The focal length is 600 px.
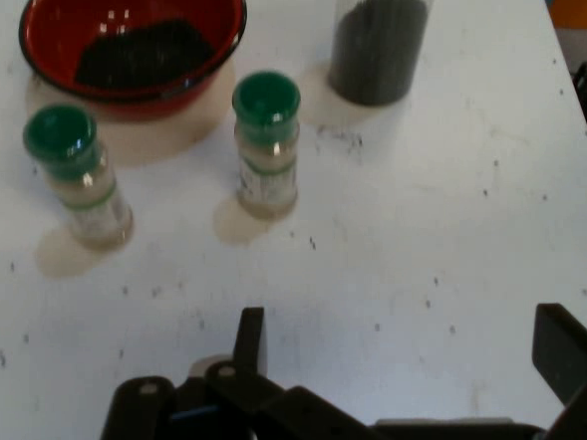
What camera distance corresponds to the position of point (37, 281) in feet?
1.247

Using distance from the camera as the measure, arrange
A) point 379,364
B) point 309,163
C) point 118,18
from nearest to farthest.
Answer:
point 379,364, point 309,163, point 118,18

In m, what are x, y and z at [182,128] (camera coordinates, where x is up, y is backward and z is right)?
(0.068, -0.445, -0.082)

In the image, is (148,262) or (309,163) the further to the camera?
(309,163)

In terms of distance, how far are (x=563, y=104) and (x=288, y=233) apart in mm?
231

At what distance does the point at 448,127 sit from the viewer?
44.4 centimetres

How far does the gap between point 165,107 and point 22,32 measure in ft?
0.351

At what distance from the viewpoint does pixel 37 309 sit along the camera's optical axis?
0.370 m

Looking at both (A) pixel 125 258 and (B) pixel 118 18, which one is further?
(B) pixel 118 18

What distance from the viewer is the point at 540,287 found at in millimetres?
375

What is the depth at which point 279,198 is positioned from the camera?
1.274ft

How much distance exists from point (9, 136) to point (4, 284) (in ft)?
0.398

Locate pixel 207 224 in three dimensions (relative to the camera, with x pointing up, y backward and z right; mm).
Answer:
(-3, -402, -57)

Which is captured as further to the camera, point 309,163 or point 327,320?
point 309,163

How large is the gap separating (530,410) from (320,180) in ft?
0.631

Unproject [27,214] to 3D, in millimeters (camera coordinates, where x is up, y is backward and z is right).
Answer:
(4, -406, -179)

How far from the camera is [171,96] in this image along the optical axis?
391mm

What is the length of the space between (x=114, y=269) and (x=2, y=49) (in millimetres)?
231

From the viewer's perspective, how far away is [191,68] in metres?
0.440

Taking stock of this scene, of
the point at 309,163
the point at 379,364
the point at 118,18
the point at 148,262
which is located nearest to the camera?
the point at 379,364

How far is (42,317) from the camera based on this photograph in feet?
1.205

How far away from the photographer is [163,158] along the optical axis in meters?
0.430

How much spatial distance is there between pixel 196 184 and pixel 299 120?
0.092 metres
